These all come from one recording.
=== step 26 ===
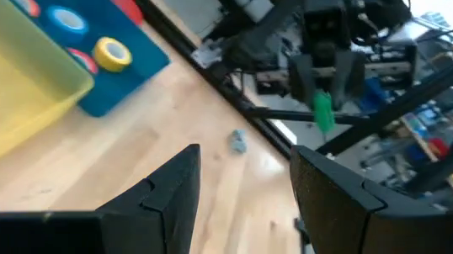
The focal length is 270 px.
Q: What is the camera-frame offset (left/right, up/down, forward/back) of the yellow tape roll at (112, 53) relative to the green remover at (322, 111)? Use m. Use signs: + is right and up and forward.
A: (-0.284, 0.096, 0.212)
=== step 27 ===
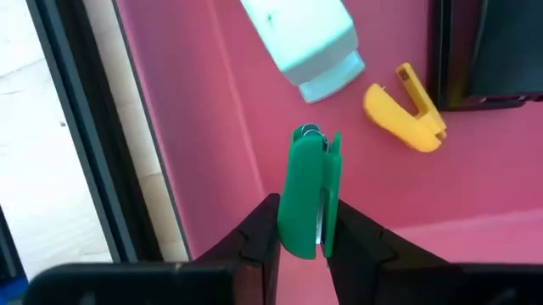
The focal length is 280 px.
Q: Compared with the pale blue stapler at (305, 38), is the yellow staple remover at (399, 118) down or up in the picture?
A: down
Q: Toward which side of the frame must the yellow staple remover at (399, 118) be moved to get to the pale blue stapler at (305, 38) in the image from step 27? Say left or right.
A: left
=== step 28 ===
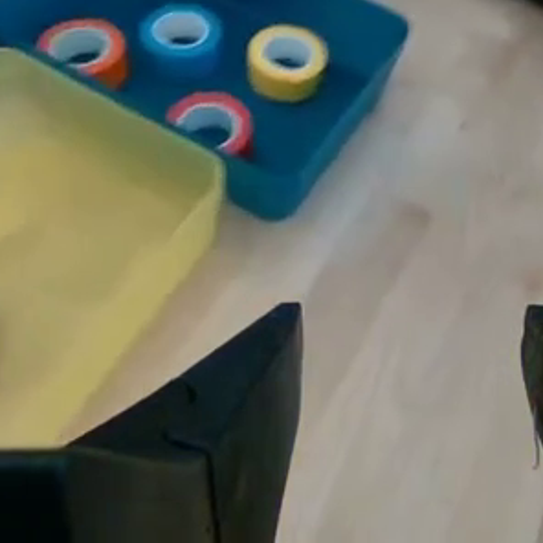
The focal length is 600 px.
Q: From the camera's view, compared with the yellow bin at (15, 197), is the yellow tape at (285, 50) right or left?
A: right
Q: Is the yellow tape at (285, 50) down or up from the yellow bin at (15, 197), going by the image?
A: up
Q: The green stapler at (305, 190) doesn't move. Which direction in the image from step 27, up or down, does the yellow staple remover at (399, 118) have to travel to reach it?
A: down
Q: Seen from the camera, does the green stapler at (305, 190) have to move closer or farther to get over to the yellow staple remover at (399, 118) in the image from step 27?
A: farther
